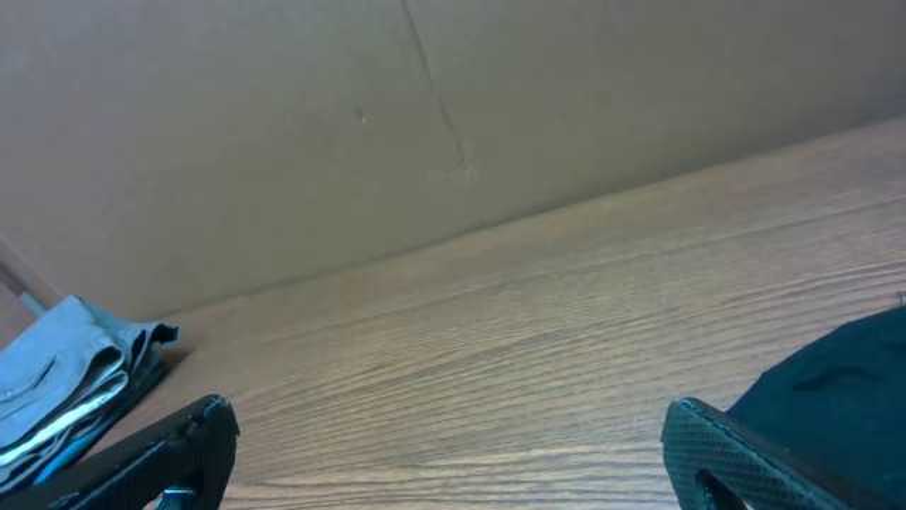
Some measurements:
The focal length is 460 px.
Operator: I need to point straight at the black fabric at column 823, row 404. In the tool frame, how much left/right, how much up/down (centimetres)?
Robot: 20.5 cm to the right, 10.8 cm down
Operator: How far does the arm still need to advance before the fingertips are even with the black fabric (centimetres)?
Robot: 12.2 cm
